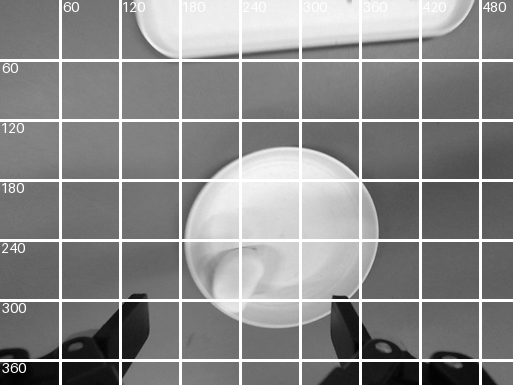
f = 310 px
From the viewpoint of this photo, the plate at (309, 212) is 33 cm away.
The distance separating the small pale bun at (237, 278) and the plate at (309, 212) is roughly 10 cm.
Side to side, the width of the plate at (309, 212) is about 20 cm.
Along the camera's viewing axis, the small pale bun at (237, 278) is 30 cm out.
